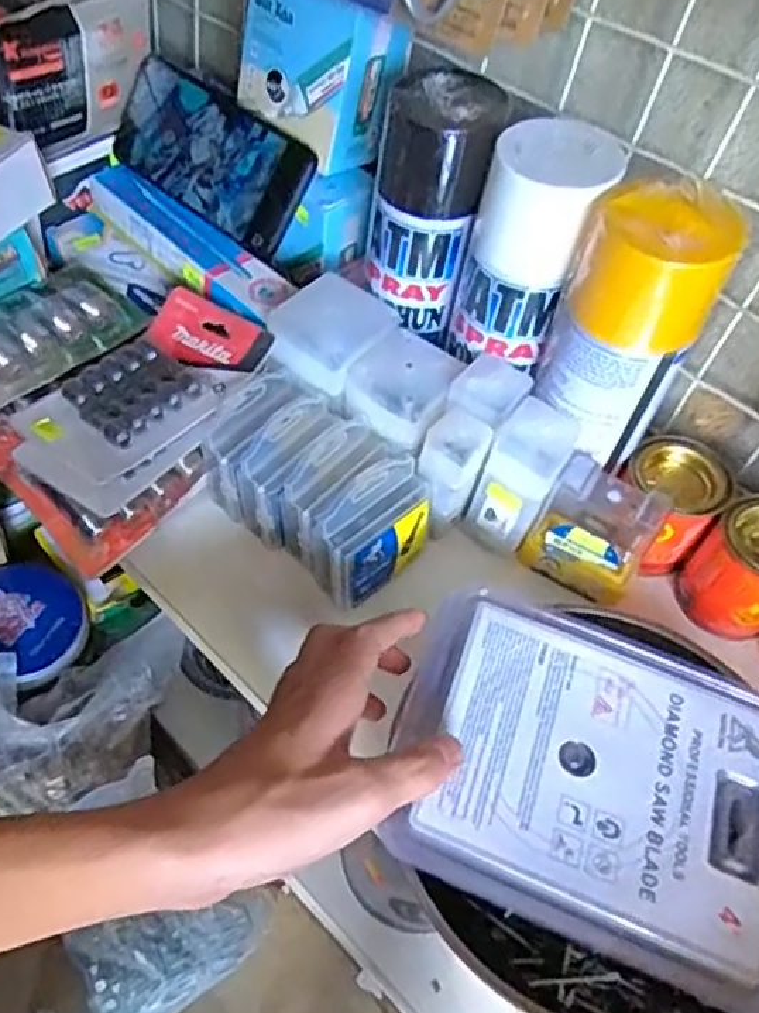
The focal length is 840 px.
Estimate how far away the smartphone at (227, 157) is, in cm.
57.1
